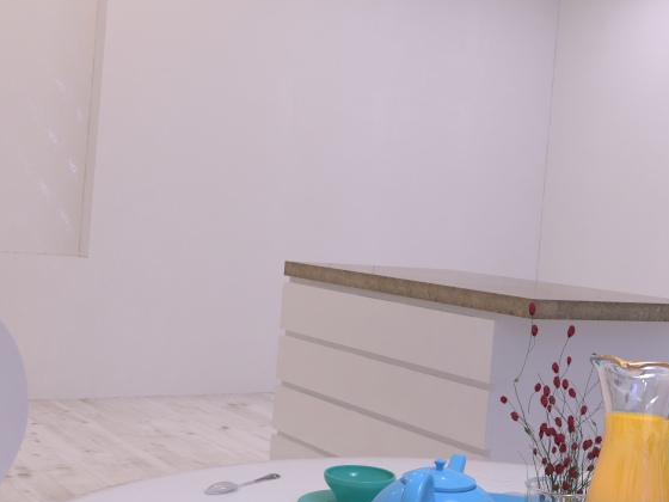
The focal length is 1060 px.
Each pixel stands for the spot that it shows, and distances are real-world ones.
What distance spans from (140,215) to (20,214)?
561mm

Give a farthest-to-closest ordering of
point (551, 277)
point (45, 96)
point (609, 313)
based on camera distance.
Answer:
point (551, 277) > point (45, 96) > point (609, 313)

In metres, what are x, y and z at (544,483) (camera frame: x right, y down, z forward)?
(0.22, 0.24, 1.08)

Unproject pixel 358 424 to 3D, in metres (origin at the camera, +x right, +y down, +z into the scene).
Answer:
(0.07, 0.48, 2.92)

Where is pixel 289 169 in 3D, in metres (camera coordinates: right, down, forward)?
(-0.24, -0.45, 5.88)

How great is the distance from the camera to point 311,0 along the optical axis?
5.88 metres

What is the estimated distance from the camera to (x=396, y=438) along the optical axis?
9.06 feet

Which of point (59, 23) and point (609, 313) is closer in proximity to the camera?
point (609, 313)

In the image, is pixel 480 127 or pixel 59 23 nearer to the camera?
pixel 59 23

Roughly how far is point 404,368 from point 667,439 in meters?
1.94

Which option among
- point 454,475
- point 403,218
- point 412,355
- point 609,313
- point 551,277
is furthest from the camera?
point 551,277

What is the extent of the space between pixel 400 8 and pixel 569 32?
4.08 ft

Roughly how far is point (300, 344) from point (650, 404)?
2.45 metres

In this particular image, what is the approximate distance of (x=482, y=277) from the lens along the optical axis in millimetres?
3193

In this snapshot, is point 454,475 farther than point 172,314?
No

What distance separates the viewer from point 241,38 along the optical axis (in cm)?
568

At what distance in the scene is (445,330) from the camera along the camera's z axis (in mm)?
2605

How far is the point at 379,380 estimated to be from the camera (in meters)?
2.84

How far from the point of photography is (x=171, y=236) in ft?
18.2

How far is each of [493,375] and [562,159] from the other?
4.49 metres

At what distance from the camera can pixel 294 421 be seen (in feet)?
10.6

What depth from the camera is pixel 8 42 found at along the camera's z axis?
5221 millimetres

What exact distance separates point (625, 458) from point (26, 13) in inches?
194
